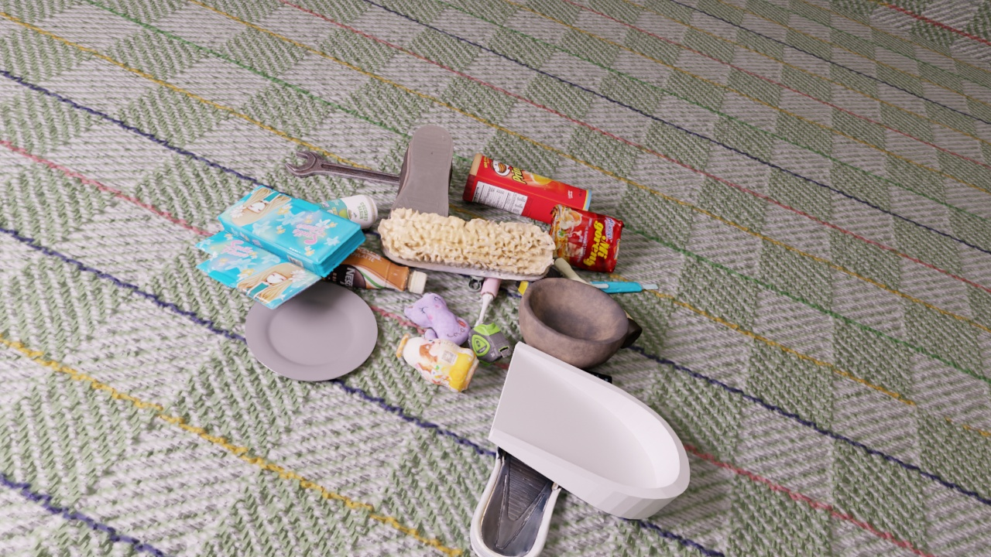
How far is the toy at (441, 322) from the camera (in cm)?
103.5
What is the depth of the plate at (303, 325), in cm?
98.9
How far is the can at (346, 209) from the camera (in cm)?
113.0
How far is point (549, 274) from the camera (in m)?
1.119
